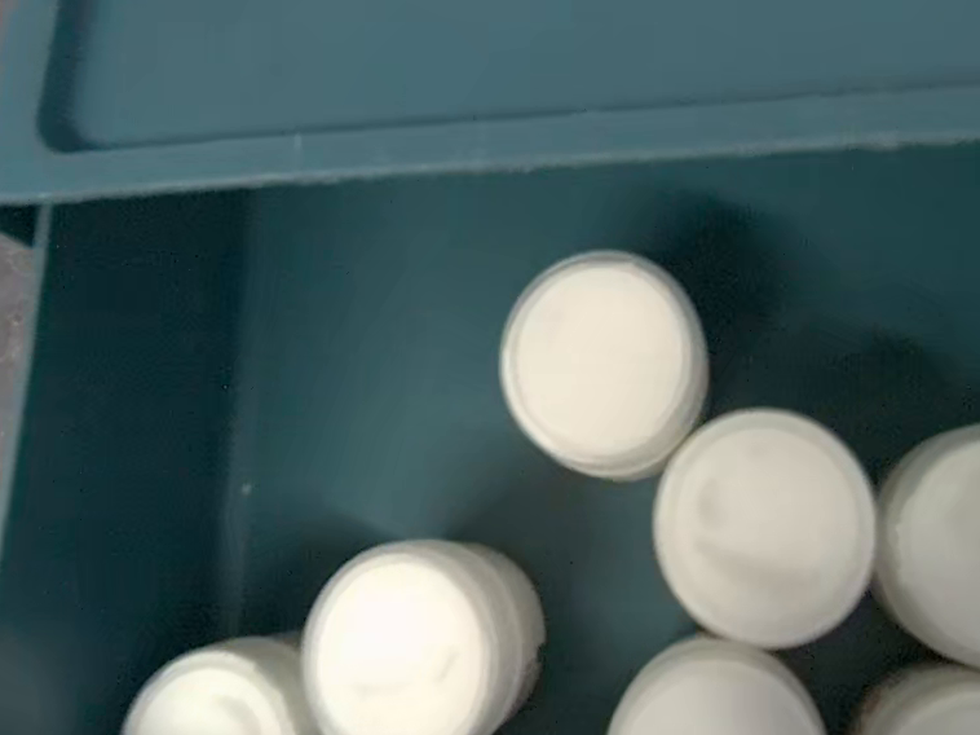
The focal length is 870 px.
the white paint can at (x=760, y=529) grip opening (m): 0.033
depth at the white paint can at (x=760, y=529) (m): 0.129
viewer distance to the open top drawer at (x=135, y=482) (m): 0.151
